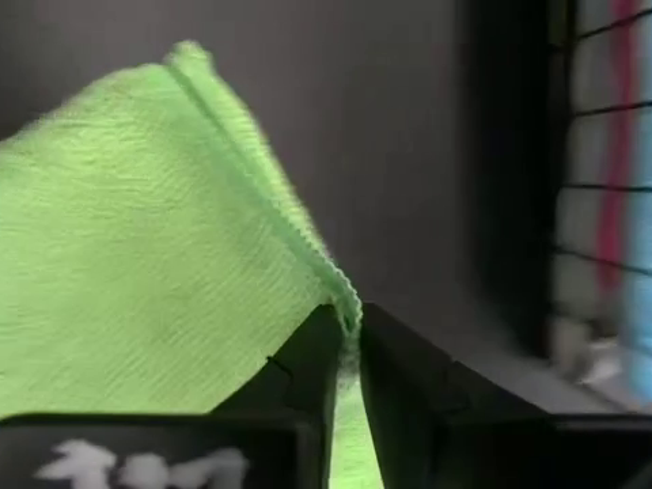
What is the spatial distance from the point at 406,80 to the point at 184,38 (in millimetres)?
81

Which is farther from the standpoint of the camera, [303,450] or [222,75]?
[222,75]

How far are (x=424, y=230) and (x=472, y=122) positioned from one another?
0.05m

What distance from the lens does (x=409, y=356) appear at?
0.08m

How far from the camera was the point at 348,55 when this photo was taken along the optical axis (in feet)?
0.50

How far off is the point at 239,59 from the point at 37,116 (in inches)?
2.33

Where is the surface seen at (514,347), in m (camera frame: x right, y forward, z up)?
(0.089, 0.212, -0.049)

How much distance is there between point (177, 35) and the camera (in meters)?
0.12

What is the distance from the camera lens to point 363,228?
164 millimetres

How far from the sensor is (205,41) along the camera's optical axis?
0.421ft

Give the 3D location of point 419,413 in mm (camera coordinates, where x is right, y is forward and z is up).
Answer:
(14, 65, -25)

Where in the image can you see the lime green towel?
(98, 258)

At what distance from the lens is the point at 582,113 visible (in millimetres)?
166

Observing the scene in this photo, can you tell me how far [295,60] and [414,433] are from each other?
0.391 feet

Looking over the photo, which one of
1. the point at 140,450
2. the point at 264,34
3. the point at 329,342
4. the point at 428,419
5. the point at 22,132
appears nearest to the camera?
the point at 140,450

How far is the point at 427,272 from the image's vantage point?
0.18 meters

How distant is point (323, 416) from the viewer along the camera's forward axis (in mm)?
61
